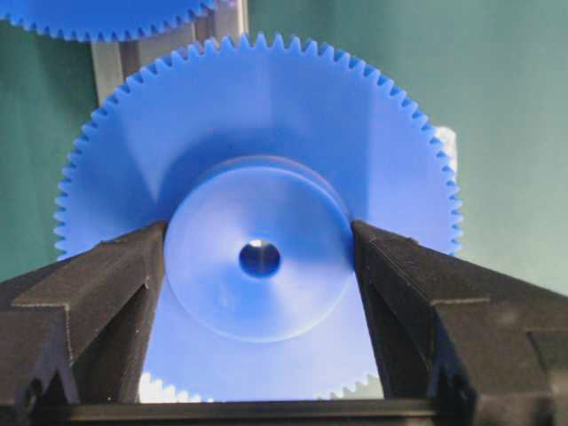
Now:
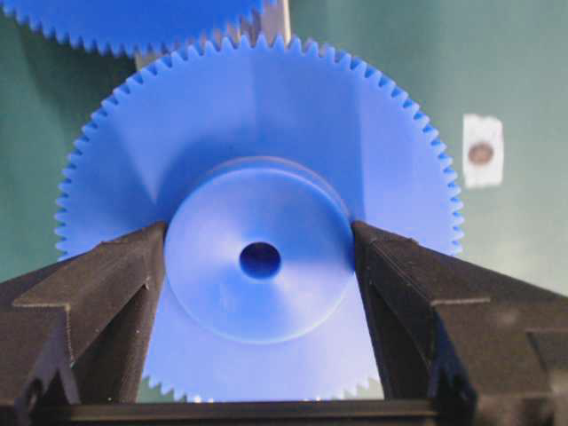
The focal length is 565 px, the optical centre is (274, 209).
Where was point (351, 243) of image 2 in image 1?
moved
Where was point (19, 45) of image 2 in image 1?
out of view
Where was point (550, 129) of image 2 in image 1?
[502, 138]
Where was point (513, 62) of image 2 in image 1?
[465, 71]
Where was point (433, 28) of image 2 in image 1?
[387, 34]
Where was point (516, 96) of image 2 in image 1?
[469, 104]
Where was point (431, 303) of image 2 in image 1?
on the gripper
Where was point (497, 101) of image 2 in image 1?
[449, 109]
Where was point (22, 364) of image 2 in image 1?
on the gripper
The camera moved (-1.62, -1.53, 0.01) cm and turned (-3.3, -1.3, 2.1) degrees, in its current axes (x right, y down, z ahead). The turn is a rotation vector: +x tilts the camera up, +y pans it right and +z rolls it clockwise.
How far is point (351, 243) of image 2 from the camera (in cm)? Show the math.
In image 1: it moved, so can't triangulate
Depth: about 14.8 cm
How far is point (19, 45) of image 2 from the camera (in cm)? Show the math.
In image 1: out of view, so can't triangulate
Depth: about 25.3 cm
